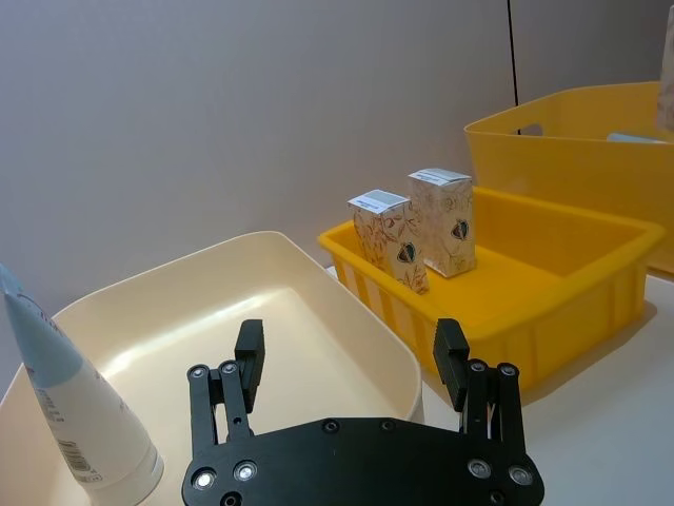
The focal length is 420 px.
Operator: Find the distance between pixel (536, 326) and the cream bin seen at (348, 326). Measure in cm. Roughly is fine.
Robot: 14 cm.
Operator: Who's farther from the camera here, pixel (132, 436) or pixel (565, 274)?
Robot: Pixel (565, 274).
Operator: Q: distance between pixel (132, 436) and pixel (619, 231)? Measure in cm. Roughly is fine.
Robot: 37 cm.
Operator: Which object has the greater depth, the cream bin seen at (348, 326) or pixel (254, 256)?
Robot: Pixel (254, 256).
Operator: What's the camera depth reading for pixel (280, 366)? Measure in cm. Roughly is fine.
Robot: 37 cm.
